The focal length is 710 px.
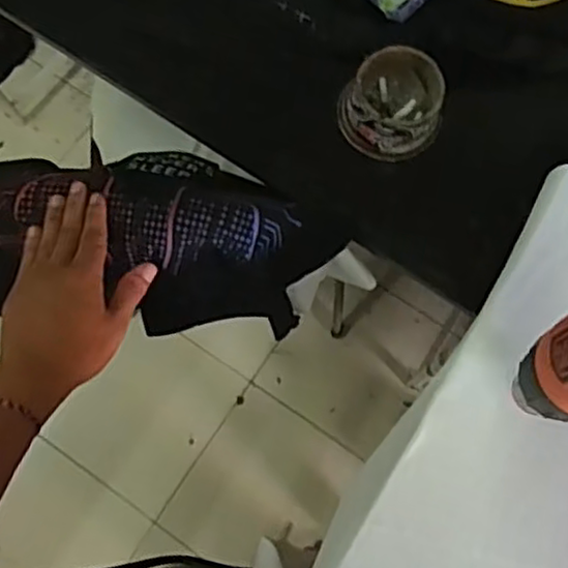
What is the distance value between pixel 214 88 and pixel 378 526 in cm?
46.0

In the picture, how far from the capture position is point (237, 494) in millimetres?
1480

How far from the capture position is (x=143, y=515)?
1444mm

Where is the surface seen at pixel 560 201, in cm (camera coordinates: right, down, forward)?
(23.0, -6.9, 57.5)

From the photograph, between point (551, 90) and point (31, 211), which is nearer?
point (31, 211)

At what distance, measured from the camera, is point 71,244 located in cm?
57.7

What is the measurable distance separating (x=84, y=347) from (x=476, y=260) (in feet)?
1.165

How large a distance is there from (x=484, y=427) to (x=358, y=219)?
0.235 m

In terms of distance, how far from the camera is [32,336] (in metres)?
0.523

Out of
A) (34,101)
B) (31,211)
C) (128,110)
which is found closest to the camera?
(31,211)

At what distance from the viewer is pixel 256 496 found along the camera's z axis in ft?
4.878

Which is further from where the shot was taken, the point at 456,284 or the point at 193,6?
the point at 193,6

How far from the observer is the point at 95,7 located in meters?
0.768

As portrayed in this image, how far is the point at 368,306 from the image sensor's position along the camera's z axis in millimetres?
1504

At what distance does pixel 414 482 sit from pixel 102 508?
102.6cm

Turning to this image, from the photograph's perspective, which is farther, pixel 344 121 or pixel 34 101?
pixel 34 101

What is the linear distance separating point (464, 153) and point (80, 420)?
99.5cm

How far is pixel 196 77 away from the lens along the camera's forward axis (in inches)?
29.37

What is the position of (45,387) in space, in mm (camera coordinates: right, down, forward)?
(-164, 69, 508)

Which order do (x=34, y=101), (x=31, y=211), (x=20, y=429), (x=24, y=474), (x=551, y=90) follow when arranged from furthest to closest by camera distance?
(x=34, y=101), (x=24, y=474), (x=551, y=90), (x=31, y=211), (x=20, y=429)

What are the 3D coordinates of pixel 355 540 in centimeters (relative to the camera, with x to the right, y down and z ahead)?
(5.2, 18.3, 53.0)

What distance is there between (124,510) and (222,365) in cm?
32.8

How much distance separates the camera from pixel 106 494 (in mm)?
1428
